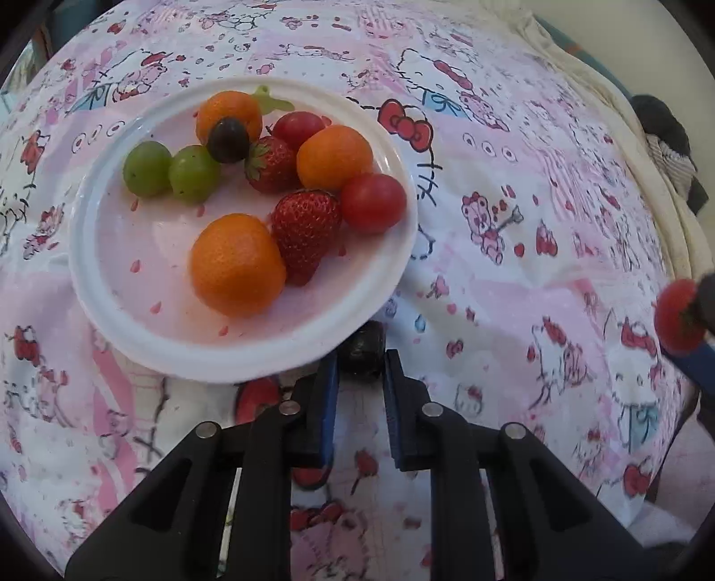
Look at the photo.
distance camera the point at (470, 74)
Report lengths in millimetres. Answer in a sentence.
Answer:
I'd estimate 250 mm.
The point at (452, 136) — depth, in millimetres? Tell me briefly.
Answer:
181 mm from the camera.
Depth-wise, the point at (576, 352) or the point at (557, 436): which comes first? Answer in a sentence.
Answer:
That would be the point at (557, 436).
